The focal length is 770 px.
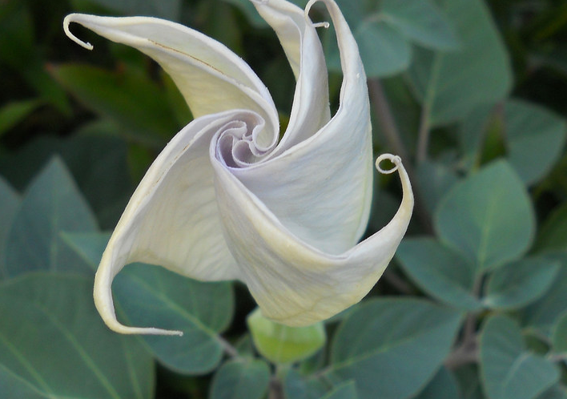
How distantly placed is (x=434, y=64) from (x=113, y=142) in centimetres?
24

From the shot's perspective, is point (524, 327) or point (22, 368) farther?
point (524, 327)

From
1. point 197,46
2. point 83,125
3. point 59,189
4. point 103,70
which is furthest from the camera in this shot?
point 83,125

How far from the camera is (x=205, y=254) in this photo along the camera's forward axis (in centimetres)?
22

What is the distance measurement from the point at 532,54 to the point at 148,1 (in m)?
0.34

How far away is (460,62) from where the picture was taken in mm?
553

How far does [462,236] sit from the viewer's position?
1.44 feet

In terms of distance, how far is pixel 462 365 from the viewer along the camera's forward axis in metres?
0.45

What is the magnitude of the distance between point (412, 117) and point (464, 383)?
227 mm

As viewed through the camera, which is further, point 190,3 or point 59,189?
point 190,3

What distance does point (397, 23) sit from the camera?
47 centimetres

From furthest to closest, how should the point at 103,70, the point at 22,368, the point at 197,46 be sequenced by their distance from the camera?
1. the point at 103,70
2. the point at 22,368
3. the point at 197,46

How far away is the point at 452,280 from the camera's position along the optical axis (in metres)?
0.43

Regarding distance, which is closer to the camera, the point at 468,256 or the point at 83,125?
the point at 468,256

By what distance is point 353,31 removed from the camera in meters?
0.45

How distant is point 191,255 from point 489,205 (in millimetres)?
260

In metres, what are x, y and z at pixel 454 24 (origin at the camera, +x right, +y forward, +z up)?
(0.12, 0.55, 0.12)

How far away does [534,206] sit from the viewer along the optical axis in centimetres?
63

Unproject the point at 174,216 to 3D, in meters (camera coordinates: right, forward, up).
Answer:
(-0.03, 0.20, 0.00)

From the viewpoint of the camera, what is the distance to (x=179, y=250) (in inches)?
8.4

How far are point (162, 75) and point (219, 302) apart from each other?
0.28 m

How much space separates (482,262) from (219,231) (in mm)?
250

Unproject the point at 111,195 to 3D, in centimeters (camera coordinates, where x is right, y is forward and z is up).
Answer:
(-13, 56, 0)
